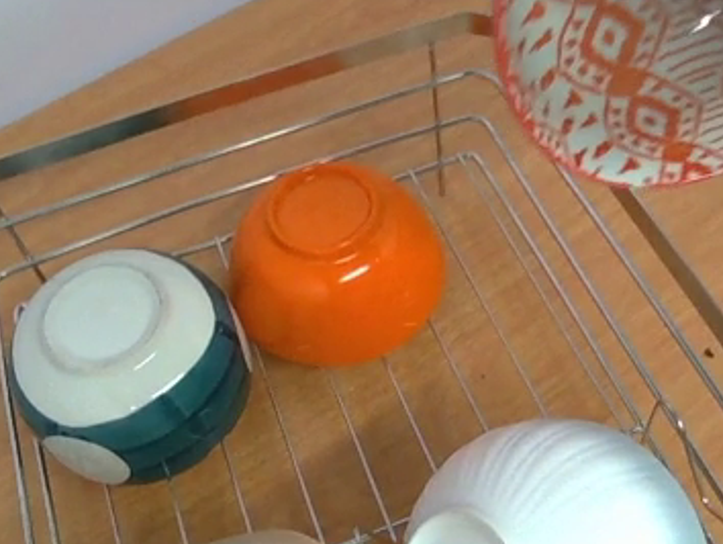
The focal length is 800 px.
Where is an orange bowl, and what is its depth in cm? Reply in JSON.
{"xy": [335, 262], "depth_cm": 38.0}
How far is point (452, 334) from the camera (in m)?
0.44
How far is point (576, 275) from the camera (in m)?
0.46
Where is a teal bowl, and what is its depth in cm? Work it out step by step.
Position in the image: (127, 365)
Opposite edges: (46, 449), (212, 283)
Apparent size = sqrt((212 - 46)**2 + (449 - 283)**2) = 235 px
Actual size ~ 10.6 cm
Depth = focal length * actual size / apparent size = 800 * 10.6 / 235 = 36.1 cm
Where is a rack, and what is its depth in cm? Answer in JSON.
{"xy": [195, 107], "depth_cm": 39.6}
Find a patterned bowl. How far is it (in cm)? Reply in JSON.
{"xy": [683, 23], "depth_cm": 24.8}
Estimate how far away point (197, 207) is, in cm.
49.8
